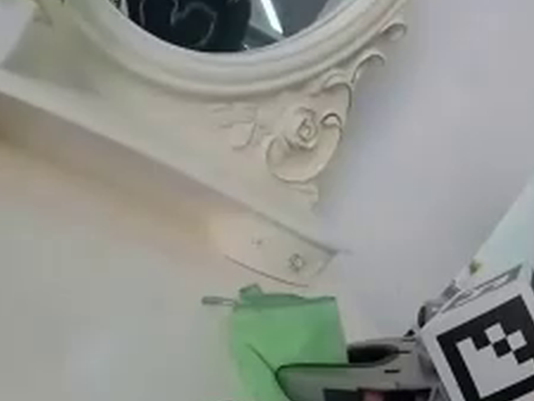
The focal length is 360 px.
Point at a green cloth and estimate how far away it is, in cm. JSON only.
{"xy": [274, 331], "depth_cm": 28.5}
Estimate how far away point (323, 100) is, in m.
0.51
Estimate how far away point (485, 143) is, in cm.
64.3
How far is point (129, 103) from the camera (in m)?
0.43
